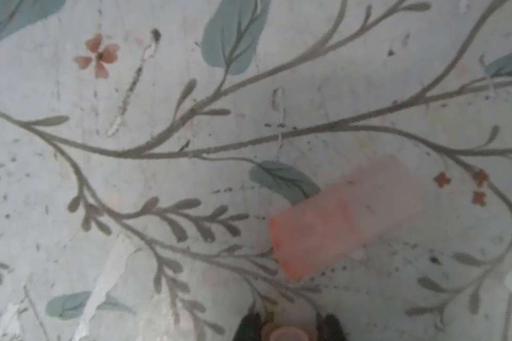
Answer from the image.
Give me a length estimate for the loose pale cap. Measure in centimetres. 4.1 centimeters
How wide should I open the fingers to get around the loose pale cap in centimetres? 1.6 centimeters
